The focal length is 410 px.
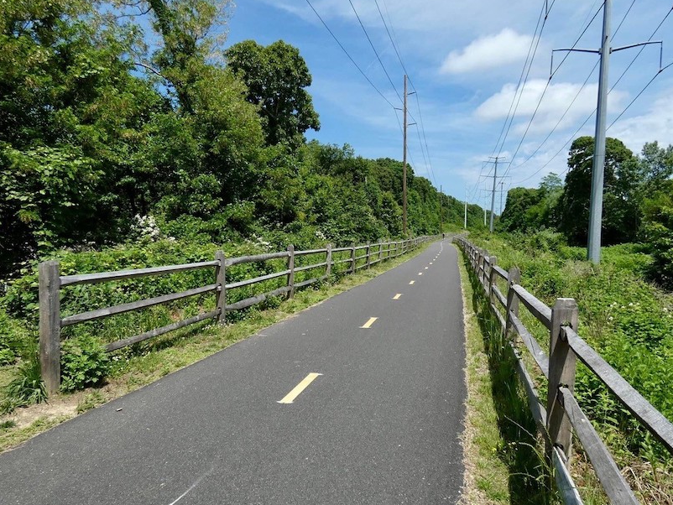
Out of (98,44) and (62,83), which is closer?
(62,83)

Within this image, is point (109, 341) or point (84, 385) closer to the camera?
point (84, 385)

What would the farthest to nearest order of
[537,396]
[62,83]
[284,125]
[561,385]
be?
[284,125] → [62,83] → [537,396] → [561,385]

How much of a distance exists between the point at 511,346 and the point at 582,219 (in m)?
51.6

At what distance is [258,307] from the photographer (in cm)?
949

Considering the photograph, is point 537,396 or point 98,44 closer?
point 537,396

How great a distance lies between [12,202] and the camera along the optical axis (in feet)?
34.5

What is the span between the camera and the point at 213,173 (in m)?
17.7

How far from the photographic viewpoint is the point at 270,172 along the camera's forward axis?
64.2 feet

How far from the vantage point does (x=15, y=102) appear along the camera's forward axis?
1109 cm

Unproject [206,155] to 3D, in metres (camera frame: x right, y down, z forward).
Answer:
(-5.38, -4.02, 17.31)

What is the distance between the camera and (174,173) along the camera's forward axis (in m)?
17.1

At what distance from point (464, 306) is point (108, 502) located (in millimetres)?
9572

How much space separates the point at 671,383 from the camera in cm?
358

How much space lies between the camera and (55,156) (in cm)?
1032

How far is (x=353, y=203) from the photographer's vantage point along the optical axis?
113ft

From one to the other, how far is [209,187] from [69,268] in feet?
34.6

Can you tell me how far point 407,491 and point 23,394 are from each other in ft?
13.5

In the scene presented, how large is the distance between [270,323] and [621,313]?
6392 millimetres

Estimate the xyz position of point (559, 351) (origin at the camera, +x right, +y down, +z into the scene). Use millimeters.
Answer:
(1654, 730, 3028)

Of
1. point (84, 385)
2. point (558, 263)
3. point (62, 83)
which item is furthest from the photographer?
point (558, 263)

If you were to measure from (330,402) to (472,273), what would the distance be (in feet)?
48.4

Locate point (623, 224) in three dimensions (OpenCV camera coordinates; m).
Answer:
(33.61, -3.30, 47.39)
